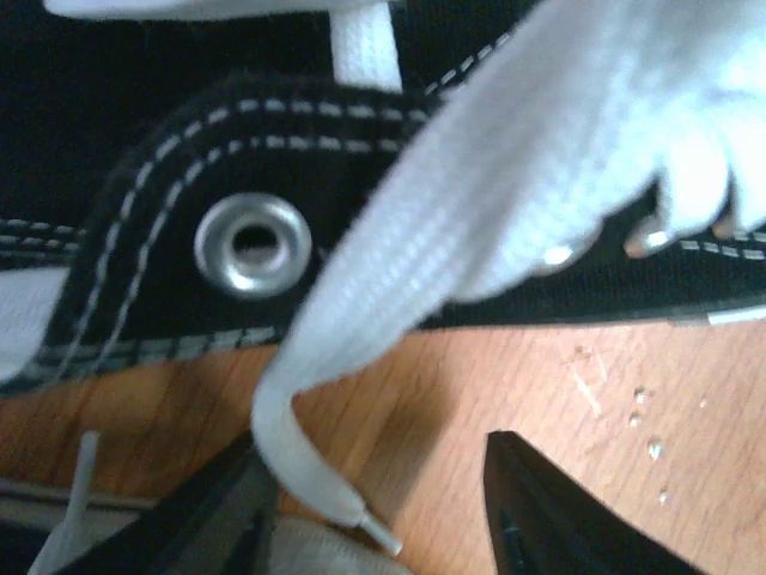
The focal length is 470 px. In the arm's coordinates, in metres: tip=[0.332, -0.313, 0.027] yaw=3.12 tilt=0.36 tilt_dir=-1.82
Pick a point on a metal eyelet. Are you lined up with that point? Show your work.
Metal eyelet: pixel (256, 254)
Going straight down, the gripper lands at: (376, 430)
Offset right in the image ≈ -0.016 m
Offset up in the image ≈ 0.042 m
Image right, in the arm's axes = (cos(yaw), sin(yaw)) = (cos(3.12), sin(3.12)) = (-1.000, 0.022)
Image up, in the arm's axes = (-sin(yaw), cos(yaw)) = (-0.022, -1.000)
Move = offset right × image right + offset up × image up = -0.016 × (-1.000, 0.022) + 0.042 × (-0.022, -1.000) = (0.015, -0.042) m
Goal = tip + move = (0.332, -0.313) + (0.015, -0.042) = (0.347, -0.355) m
Distance to move = √(0.015² + (-0.042)²) = 0.045 m
Lined up (within 0.02 m)? 0.045 ≥ 0.02, so no
